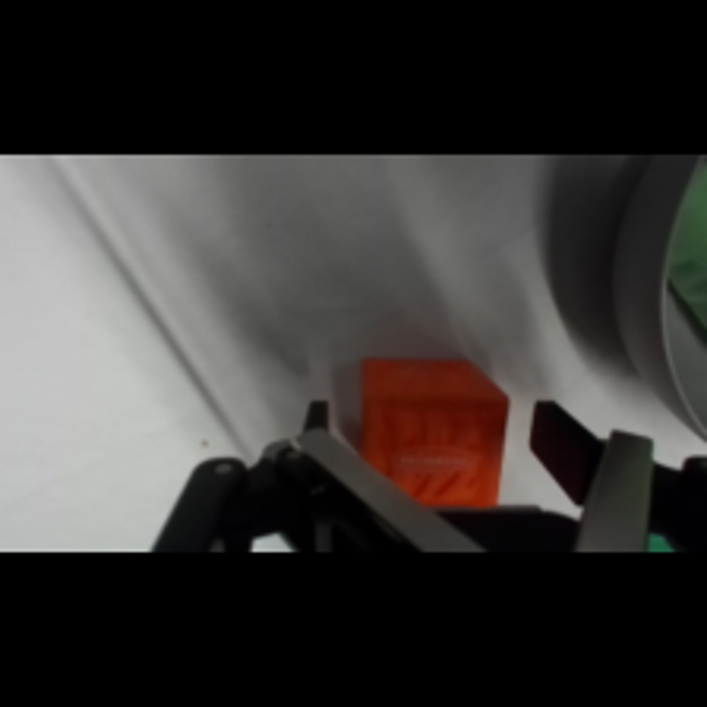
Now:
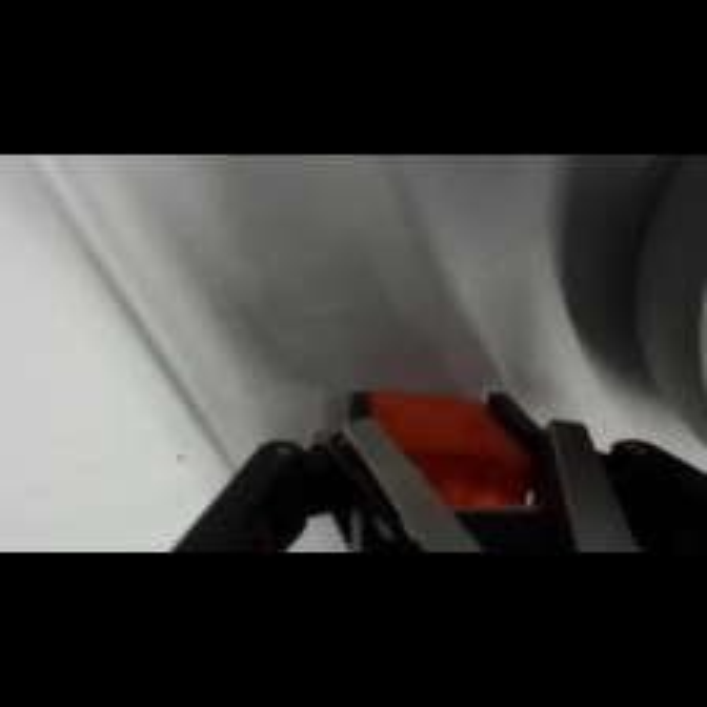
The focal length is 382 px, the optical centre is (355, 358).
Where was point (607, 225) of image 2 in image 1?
[589, 220]
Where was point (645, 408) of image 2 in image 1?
[627, 389]
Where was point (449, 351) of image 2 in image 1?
[446, 340]
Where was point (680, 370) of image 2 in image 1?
[652, 351]
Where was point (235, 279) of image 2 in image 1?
[245, 276]
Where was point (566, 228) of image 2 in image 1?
[551, 224]
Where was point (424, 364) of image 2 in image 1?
[422, 352]
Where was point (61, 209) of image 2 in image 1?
[81, 214]
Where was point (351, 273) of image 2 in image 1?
[354, 268]
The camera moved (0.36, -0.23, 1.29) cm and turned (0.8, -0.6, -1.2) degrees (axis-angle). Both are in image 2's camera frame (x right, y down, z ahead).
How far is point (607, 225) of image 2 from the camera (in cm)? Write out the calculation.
Same point in image 1: (589, 220)
Lens distortion: small
Corrected for the turn = (589, 220) rotated by (-0.8, 0.6, 1.2) degrees = (596, 230)
Parallax in x = 596 - 607 = -11 px
Pixels from centre = 596 - 355 = 241 px
Depth = (focal length × move right - pixels from centre × move ahead) / parallax = (382 × 0.36 - 241 × 1.29) / (-11) = (137.52 - 310.89) / (-11) = -173.37 / (-11) = 15.8 cm
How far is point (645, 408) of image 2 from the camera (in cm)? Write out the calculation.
Same point in image 1: (627, 389)
Lens distortion: small
Corrected for the turn = (627, 389) rotated by (-0.8, 0.6, 1.2) degrees = (633, 400)
Parallax in x = 633 - 645 = -12 px
Pixels from centre = 633 - 355 = 278 px
Depth = (focal length × move right - pixels from centre × move ahead) / parallax = (382 × 0.36 - 278 × 1.29) / (-12) = (137.52 - 358.62) / (-12) = -221.1 / (-12) = 18.4 cm
